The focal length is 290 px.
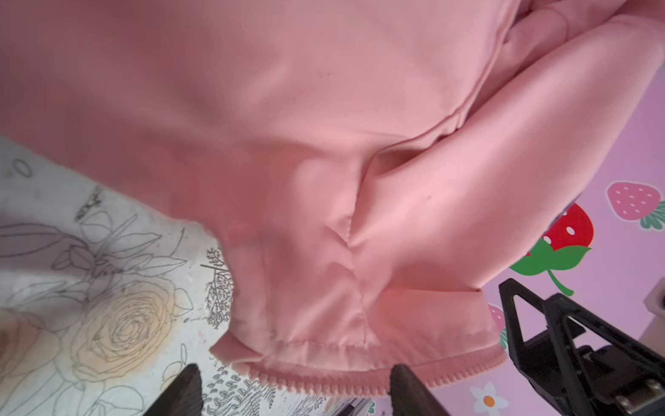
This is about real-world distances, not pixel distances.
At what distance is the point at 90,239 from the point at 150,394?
7.9 centimetres

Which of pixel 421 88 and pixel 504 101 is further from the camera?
pixel 504 101

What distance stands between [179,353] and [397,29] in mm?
149

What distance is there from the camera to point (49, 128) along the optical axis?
6.4cm

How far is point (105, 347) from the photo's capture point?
0.092 meters

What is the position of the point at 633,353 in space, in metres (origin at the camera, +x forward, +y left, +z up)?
(0.216, -0.199, -0.091)

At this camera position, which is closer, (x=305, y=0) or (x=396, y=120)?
(x=305, y=0)

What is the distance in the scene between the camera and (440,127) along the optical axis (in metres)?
0.126

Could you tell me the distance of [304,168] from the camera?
0.358ft

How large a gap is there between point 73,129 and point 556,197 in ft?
0.679

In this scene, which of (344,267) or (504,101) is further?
(504,101)

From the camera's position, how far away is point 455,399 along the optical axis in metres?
0.616

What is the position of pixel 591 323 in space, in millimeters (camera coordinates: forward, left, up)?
(227, -183, -77)

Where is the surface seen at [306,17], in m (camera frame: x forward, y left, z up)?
(0.081, 0.008, 0.050)

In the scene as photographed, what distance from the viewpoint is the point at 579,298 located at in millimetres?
579

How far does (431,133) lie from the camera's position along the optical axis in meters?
0.127

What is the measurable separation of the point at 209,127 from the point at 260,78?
0.022m

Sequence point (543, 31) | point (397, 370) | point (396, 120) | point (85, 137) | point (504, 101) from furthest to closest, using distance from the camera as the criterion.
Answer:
point (543, 31) > point (504, 101) > point (396, 120) > point (397, 370) > point (85, 137)

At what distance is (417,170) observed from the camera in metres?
0.135

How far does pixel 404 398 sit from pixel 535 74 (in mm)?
152

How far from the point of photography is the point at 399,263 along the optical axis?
156 millimetres

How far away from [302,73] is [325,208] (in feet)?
0.161

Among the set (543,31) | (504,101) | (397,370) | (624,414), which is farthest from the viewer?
(624,414)
